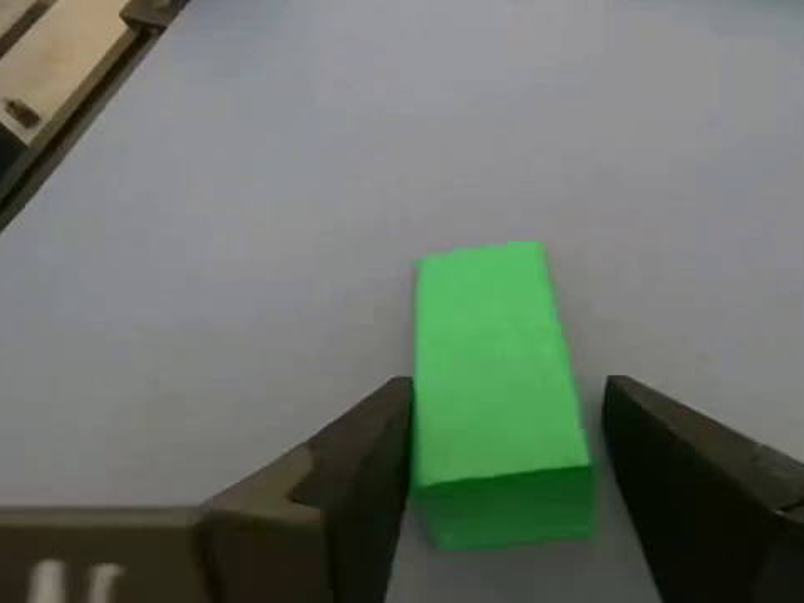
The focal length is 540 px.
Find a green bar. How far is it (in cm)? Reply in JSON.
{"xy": [494, 389], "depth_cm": 9.7}
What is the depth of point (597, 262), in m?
0.126
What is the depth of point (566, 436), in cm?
8.9
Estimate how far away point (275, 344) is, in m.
0.128
